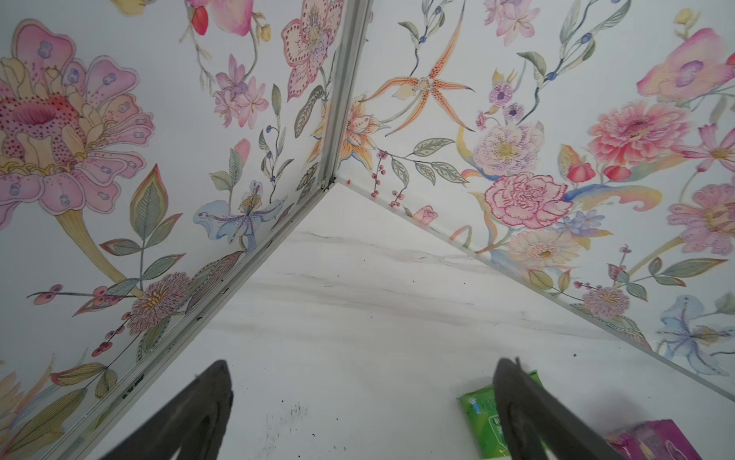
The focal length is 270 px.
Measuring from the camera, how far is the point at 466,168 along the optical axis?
58.6 cm

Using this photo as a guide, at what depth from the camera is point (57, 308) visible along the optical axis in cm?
25.2

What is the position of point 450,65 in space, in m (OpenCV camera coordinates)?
(0.152, -0.283, 0.485)

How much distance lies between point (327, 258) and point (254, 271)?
0.14m

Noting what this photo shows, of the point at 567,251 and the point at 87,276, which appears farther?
the point at 567,251

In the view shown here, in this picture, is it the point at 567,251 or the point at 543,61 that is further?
the point at 567,251

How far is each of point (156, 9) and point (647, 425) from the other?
0.80m

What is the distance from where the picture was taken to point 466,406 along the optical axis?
0.42 m

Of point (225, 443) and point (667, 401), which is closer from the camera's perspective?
point (225, 443)

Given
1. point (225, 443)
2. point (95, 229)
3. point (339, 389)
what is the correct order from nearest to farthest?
point (95, 229), point (225, 443), point (339, 389)

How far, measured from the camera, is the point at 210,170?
0.35 metres

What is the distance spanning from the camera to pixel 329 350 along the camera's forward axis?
0.42 metres

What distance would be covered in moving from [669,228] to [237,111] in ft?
2.53

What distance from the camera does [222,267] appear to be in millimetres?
487

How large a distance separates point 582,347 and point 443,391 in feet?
1.18

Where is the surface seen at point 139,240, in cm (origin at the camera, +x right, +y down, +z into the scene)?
(-26.0, 1.1, 30.0)

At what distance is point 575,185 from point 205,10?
640mm

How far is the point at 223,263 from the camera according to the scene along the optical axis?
485 millimetres

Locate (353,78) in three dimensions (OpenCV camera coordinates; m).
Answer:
(-0.030, -0.296, 0.552)

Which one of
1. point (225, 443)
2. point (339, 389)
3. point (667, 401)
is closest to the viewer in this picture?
point (225, 443)

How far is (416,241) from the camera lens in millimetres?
633

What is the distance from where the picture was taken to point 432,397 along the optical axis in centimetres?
42.4

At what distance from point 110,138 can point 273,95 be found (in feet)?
0.72
